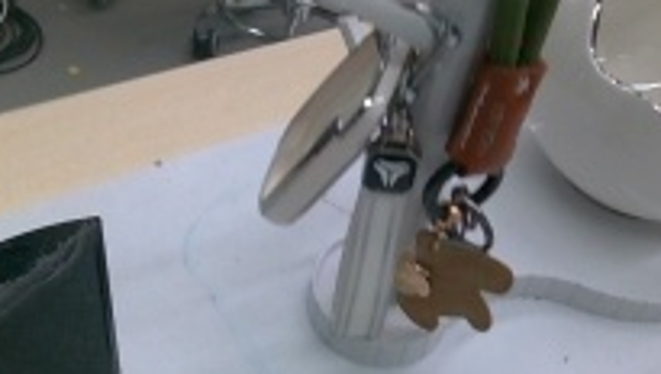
the depth at the white stand at (469, 1)?
Answer: About 17.5 cm
How much distance separates the camera from the bear charm at (453, 285)?
Answer: About 24.0 cm
Could you estimate how far the round silver tag at (324, 153) is from the camera?
Answer: About 19.5 cm
Where along the depth axis is the spot at (659, 327), counting from the camera?
Answer: About 29.8 cm
Which one's further back, the spot at (465, 282) or the spot at (243, 127)?
Answer: The spot at (243, 127)
Is the spot at (362, 11) in excess of 12 cm from the lens? (yes/no)
Answer: Yes
